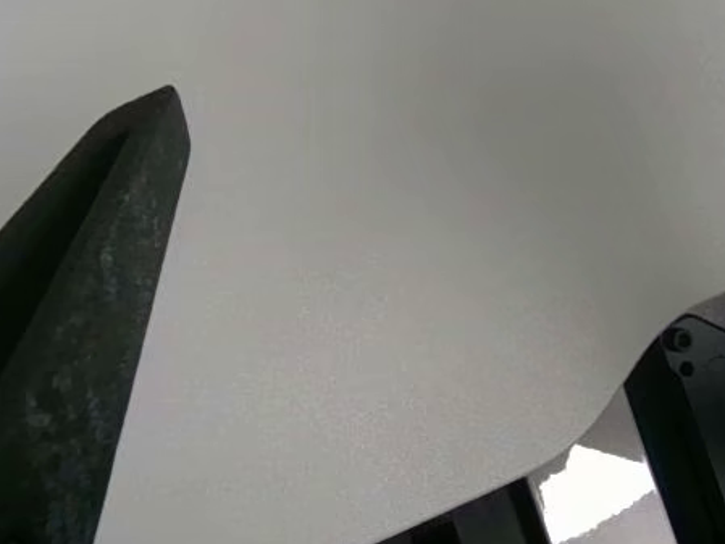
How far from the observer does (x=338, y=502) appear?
0.904 ft

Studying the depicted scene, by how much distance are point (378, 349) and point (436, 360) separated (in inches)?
0.63

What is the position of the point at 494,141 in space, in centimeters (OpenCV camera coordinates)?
(3.7, -3.6, 28.6)

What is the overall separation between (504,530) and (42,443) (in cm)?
32.4

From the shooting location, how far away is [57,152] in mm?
262

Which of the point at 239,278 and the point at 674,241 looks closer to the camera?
the point at 239,278

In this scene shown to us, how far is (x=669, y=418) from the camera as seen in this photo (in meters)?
0.423

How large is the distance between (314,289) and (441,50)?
0.242 feet

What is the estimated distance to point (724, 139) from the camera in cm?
30.1

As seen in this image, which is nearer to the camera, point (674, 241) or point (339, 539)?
point (339, 539)

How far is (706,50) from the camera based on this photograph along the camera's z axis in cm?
30.1

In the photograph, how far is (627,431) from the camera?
398mm

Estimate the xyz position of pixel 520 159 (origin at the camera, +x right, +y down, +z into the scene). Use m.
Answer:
(0.045, -0.032, 0.287)

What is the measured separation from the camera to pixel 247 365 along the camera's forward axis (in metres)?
0.271

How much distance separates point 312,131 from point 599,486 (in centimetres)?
19.7

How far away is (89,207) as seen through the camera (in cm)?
10.3

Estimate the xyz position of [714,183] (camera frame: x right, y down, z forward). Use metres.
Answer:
(0.105, -0.026, 0.300)

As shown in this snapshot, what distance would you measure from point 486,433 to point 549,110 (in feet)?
0.298

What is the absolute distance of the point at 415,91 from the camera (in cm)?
28.1
